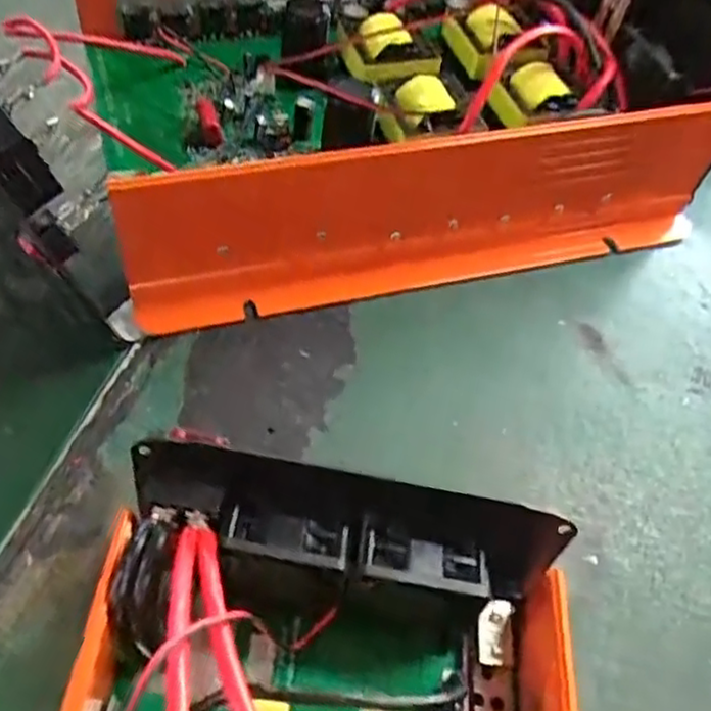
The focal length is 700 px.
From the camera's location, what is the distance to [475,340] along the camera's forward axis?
32.1 cm

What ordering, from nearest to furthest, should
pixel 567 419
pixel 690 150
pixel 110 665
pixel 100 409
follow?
pixel 110 665
pixel 100 409
pixel 567 419
pixel 690 150

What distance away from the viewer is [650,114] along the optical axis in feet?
1.035

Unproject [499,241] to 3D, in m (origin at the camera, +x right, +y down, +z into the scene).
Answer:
(0.069, -0.056, 0.345)

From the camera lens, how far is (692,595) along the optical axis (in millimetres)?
269

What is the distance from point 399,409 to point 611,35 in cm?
23.7

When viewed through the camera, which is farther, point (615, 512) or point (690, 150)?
point (690, 150)

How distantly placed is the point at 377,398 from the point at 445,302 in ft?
0.212

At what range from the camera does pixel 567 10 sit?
36.7 centimetres

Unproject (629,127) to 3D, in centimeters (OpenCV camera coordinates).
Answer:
(11.9, -10.0, 31.4)

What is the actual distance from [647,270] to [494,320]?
0.092m

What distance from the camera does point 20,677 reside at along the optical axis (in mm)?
218

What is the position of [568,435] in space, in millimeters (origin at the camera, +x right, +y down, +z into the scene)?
(89, 34, 299)

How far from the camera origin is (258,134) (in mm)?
347

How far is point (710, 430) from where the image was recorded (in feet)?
1.020

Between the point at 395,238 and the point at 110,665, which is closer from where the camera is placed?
the point at 110,665

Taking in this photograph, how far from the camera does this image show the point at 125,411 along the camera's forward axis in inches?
10.87

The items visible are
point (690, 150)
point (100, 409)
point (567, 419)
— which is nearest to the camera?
point (100, 409)

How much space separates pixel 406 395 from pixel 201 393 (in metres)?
0.086

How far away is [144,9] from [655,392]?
31.5cm

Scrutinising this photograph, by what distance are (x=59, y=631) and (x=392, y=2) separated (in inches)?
13.96

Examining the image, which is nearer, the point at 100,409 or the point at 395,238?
the point at 100,409

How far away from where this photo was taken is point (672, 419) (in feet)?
1.020
